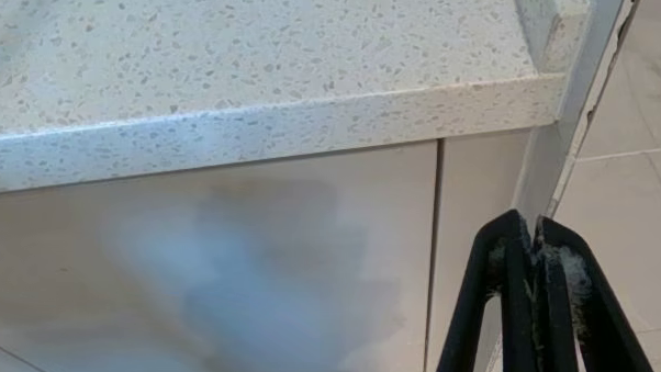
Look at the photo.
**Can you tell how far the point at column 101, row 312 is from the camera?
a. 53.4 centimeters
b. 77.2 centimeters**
a. 53.4 centimeters

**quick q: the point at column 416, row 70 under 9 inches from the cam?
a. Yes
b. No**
b. No

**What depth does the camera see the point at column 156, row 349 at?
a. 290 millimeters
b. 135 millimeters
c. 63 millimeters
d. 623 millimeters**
d. 623 millimeters

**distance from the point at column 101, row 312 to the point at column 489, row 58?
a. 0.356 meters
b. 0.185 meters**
a. 0.356 meters

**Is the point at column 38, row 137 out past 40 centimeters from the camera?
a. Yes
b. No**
b. No

